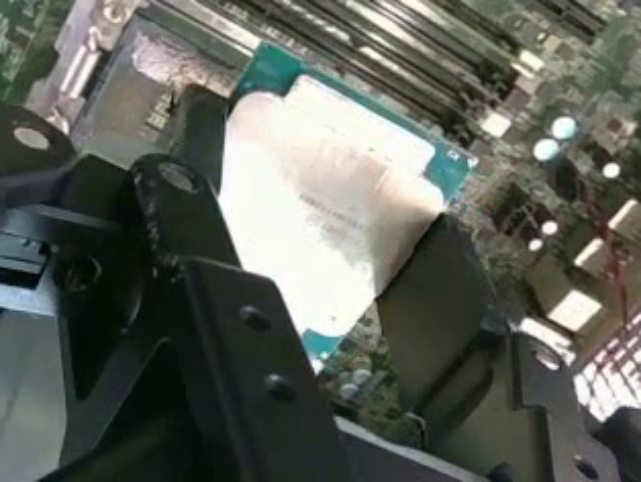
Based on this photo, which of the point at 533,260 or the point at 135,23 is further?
the point at 533,260

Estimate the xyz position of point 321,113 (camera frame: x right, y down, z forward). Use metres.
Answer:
(0.000, -0.022, 0.137)

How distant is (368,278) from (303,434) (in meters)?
0.080

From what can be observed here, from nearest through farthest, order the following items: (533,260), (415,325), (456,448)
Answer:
(456,448)
(415,325)
(533,260)

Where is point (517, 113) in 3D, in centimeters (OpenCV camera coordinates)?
(6.3, -4.1, 26.5)

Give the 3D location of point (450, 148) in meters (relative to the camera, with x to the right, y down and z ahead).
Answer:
(0.023, -0.016, 0.145)

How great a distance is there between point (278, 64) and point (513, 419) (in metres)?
0.068

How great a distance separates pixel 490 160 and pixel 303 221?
0.161 metres

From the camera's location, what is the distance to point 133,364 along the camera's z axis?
9.3cm

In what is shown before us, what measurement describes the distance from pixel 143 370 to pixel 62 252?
0.075 feet

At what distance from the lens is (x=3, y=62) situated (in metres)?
0.258

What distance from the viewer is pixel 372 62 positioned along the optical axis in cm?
26.9

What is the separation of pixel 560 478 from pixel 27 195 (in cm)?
7.1

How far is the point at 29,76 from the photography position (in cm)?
26.2

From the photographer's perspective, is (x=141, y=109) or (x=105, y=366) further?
(x=141, y=109)

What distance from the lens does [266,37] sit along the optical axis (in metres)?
0.261

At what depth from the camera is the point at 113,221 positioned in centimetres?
10.6

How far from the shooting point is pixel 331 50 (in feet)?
0.869

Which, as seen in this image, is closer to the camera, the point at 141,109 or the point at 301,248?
the point at 301,248

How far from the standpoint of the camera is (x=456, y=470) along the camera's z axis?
9.7cm

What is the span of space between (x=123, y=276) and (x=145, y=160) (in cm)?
1.9

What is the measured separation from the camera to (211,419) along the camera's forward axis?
0.245ft

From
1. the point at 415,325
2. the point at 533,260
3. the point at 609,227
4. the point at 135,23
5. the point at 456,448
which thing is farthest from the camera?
the point at 533,260
